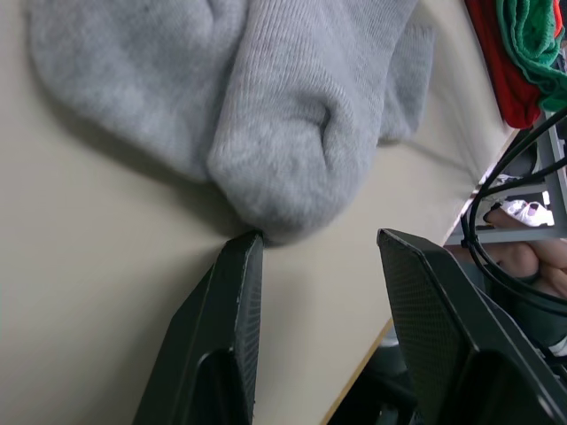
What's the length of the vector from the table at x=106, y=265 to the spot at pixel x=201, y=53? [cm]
5.0 centimeters
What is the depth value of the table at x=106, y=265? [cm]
7.6 centimeters
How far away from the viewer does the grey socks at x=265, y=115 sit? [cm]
8.1 centimeters
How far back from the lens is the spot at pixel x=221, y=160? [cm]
7.7 centimeters
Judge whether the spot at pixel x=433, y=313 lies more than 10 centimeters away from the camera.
no
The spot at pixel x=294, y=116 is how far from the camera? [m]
0.087 meters
